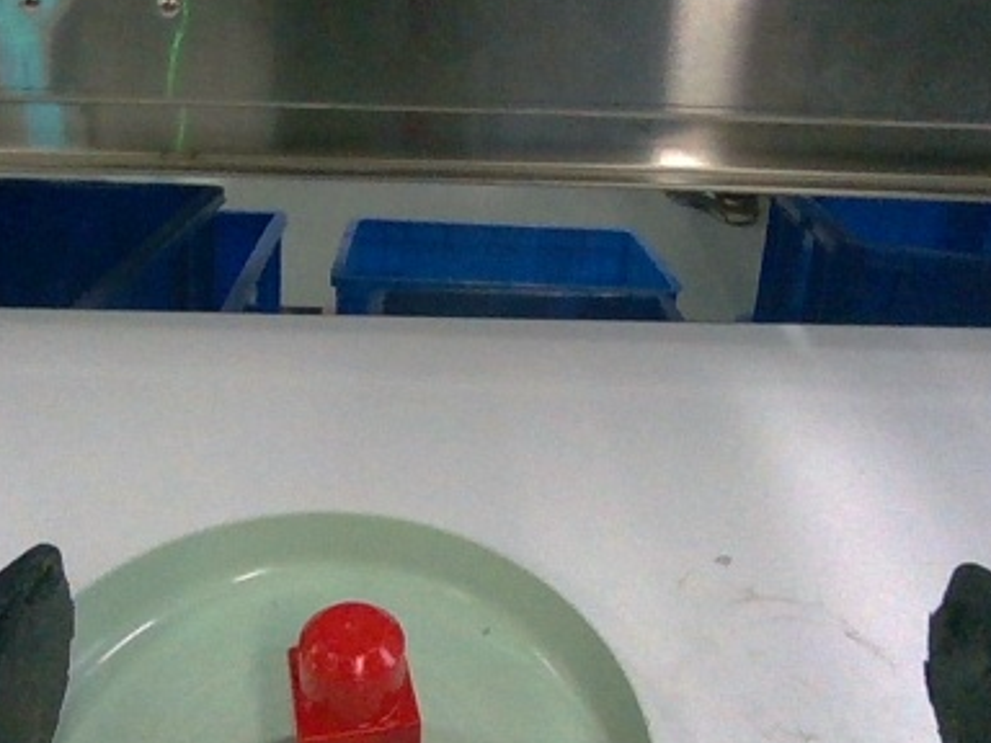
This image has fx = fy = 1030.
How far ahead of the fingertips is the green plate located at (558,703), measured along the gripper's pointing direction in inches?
5.3 inches

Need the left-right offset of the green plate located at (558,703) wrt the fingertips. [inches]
1.4 inches right

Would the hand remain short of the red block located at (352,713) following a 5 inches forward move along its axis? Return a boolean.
False

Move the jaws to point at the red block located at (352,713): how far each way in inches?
0.9 inches left, 5.1 inches down

